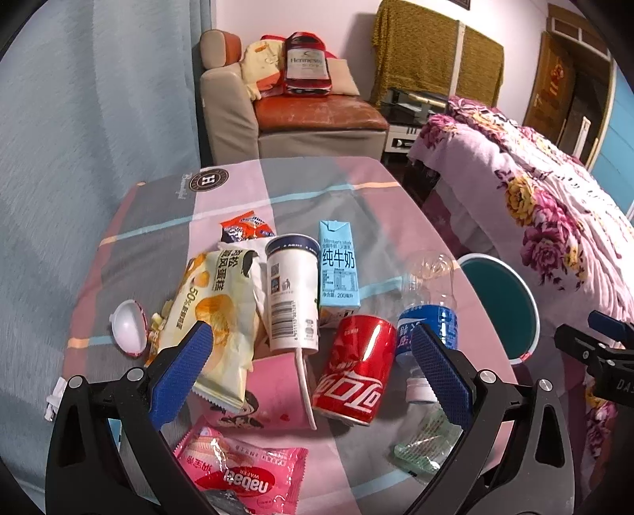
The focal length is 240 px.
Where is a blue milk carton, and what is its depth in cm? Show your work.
Pixel: (338, 269)
Edge pixels: (320, 274), (356, 274)
Size in the image = 356 - 320 = 36 px
Real size ≈ 3.8 cm
Distance = focal length · real size / size in the image = 240 · 3.8 / 36 = 25.3 cm
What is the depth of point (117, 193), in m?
0.394
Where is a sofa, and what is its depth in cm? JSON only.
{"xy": [297, 115], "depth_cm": 98.0}
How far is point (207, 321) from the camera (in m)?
0.175
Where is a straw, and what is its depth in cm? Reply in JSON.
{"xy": [305, 388], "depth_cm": 14.9}
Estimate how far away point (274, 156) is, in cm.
108.1
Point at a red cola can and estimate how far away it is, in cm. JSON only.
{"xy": [355, 372], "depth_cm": 17.0}
